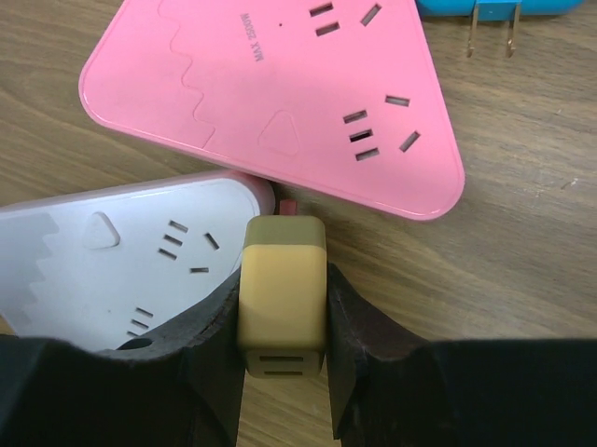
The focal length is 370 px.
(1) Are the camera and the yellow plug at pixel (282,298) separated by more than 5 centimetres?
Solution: Yes
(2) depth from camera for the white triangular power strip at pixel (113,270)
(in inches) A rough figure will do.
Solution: 6 inches
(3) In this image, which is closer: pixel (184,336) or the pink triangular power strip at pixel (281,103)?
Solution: Pixel (184,336)
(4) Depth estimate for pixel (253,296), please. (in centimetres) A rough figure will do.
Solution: 11 centimetres
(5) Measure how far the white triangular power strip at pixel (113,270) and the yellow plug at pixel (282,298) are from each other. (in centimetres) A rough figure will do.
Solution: 8 centimetres
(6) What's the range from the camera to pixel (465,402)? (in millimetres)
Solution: 31 millimetres
